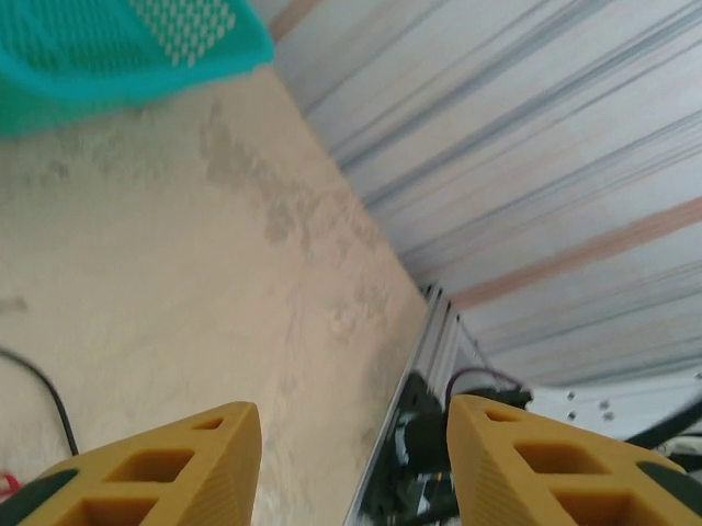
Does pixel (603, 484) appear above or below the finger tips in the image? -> below
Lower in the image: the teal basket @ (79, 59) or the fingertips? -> the fingertips
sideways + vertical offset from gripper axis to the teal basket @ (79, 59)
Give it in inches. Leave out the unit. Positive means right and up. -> (-8.9, 2.7)
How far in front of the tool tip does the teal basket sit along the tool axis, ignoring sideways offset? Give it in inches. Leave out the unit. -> 12.5
